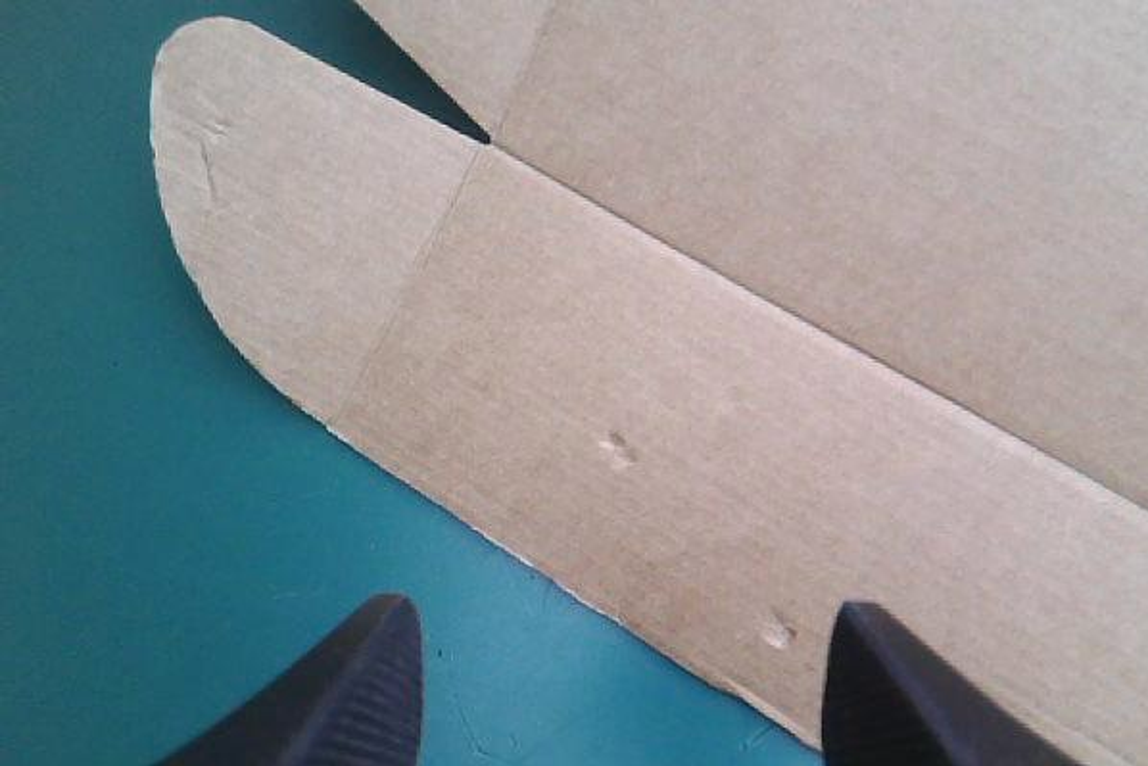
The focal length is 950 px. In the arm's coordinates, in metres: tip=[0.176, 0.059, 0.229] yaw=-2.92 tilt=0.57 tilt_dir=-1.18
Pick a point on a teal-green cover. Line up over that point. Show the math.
Teal-green cover: pixel (156, 540)
Spot straight below the gripper: (670, 632)
Offset right in the image ≈ -0.157 m
Offset up in the image ≈ 0.025 m
Image right, in the arm's axes = (cos(yaw), sin(yaw)) = (cos(-2.92), sin(-2.92)) = (-0.976, -0.220)
Image up, in the arm's axes = (-sin(yaw), cos(yaw)) = (0.220, -0.976)
Move = offset right · image right + offset up · image up = -0.157 · (-0.976, -0.220) + 0.025 · (0.220, -0.976) = (0.159, 0.010) m
New position = tip + move = (0.176, 0.059) + (0.159, 0.010) = (0.335, 0.069) m
Distance to move = √(0.159² + 0.010²) = 0.159 m
Lined up to begin with (within 0.02 m)? 0.159 ≥ 0.02, so no
